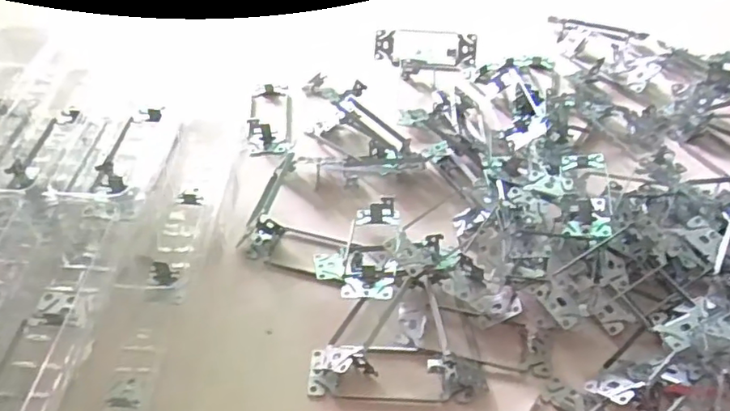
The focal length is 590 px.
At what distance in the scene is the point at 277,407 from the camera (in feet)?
1.216

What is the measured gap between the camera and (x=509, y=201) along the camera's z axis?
17.20 inches

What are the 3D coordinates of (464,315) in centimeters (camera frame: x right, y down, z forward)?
(7.0, 7.8, 41.8)

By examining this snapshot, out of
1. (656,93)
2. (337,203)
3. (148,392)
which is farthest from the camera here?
(656,93)

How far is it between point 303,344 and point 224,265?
0.086 m

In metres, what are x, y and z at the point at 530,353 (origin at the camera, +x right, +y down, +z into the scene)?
(0.111, 0.099, 0.398)

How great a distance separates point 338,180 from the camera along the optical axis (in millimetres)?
499

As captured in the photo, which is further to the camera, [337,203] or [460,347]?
[337,203]

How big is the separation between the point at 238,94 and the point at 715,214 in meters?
0.420

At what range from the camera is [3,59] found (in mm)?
429

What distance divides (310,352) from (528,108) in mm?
297

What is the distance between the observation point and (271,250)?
45.5cm

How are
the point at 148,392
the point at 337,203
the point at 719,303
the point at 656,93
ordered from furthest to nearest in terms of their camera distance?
the point at 656,93 → the point at 337,203 → the point at 719,303 → the point at 148,392

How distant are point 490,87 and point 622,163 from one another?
0.144 m

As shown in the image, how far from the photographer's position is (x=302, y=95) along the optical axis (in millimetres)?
576

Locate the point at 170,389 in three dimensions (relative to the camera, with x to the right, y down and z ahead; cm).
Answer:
(-11.8, 11.1, 35.7)

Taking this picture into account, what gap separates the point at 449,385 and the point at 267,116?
303 millimetres

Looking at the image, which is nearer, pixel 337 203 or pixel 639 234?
pixel 639 234

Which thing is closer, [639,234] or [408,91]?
[639,234]

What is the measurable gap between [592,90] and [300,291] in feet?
1.180

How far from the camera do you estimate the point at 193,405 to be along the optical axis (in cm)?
35.6

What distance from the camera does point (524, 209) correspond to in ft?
1.415

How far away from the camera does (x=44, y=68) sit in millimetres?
440
